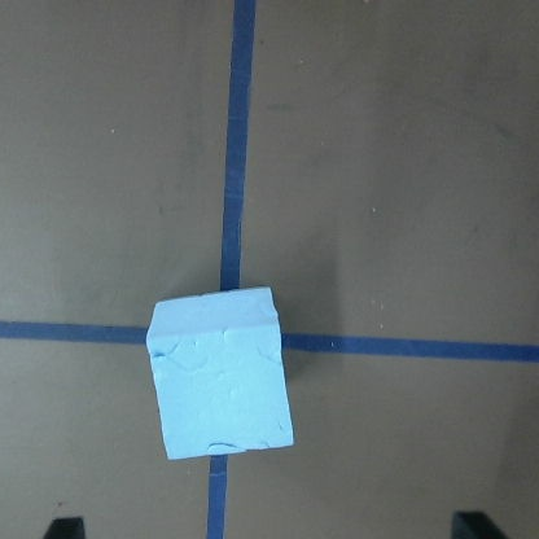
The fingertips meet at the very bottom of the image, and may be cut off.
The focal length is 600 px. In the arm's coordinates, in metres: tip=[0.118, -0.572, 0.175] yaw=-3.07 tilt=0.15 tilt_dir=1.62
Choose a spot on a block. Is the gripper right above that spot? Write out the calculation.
Block: pixel (213, 344)
Where the gripper would land: (247, 374)
Gap right in the picture ≈ -0.015 m
Gap up in the picture ≈ 0.014 m
Picture right, in the arm's axes = (cos(yaw), sin(yaw)) = (cos(-3.07), sin(-3.07)) = (-0.997, -0.072)
Picture up, in the arm's axes = (-sin(yaw), cos(yaw)) = (0.072, -0.997)
Move = gap right · picture right + gap up · picture up = -0.015 · (-0.997, -0.072) + 0.014 · (0.072, -0.997) = (0.016, -0.013) m
New position = tip + move = (0.118, -0.572) + (0.016, -0.013) = (0.134, -0.585) m
Length of the move = √(0.016² + (-0.013)²) = 0.021 m
Lined up (within 0.02 m)? 0.021 ≥ 0.02, so no
